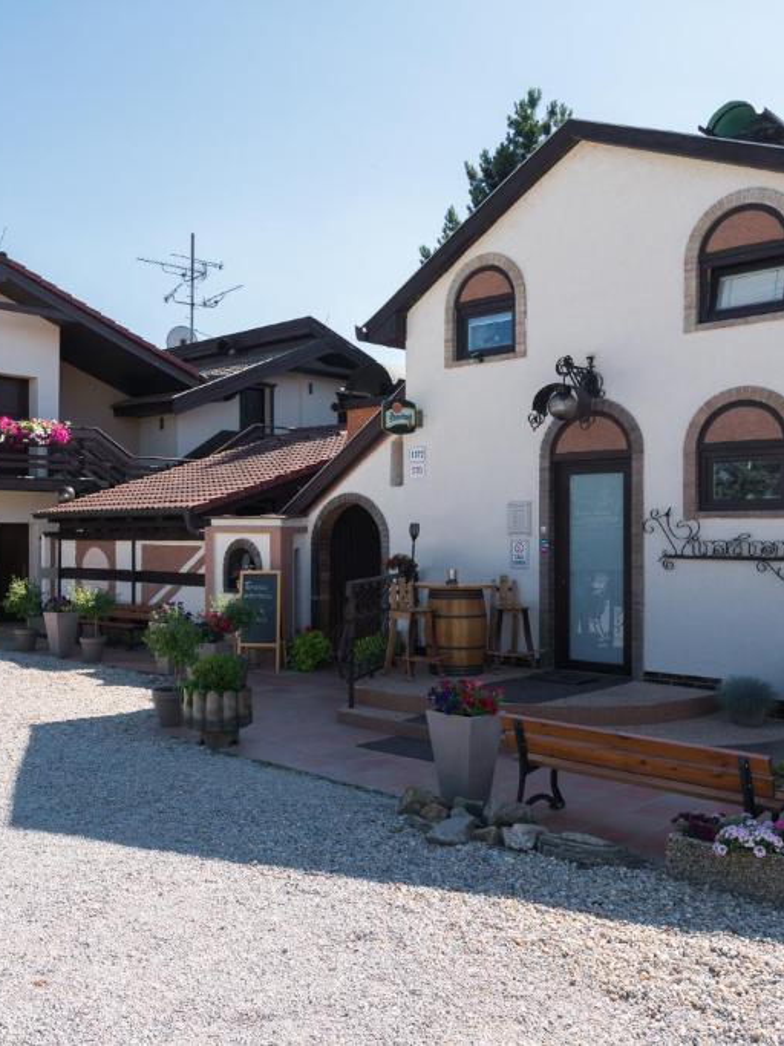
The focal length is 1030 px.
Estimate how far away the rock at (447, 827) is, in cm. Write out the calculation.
Endpoints: (430, 842), (471, 815)
Real size ~ 30.2 cm
Size in pixels = sqrt((471 - 430)**2 + (842 - 815)**2) = 49 px
Distance = focal length * real size / size in pixels = 1030 * 30.2 / 49 = 634.8 cm
